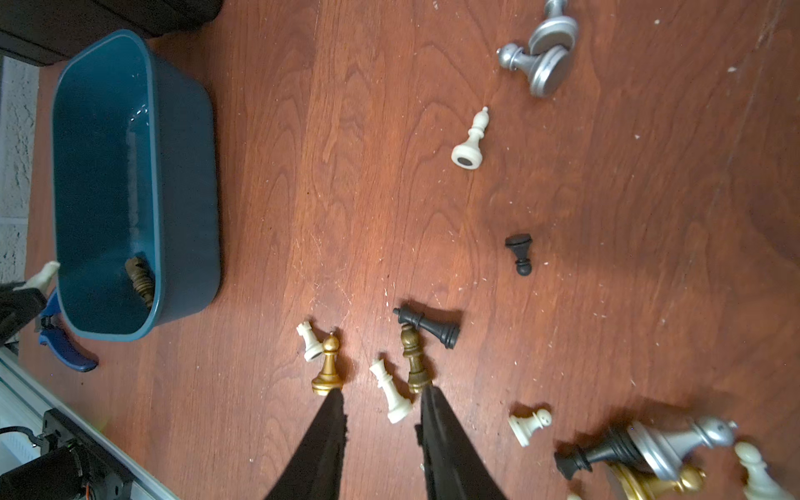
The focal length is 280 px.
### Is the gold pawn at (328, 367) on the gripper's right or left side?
left

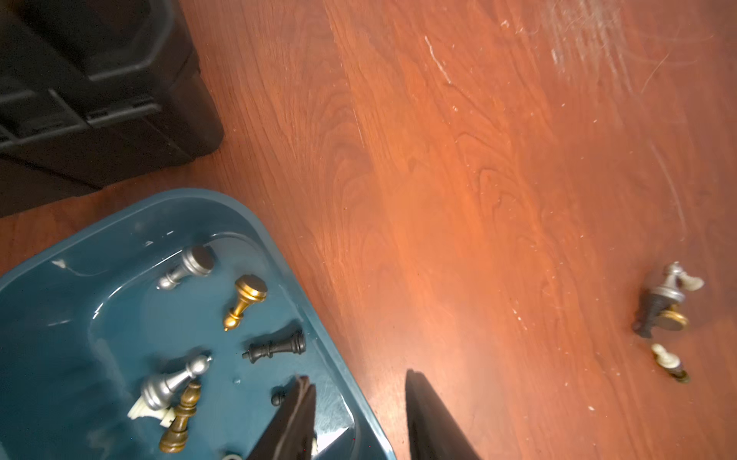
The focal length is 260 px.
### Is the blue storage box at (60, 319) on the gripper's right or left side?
left

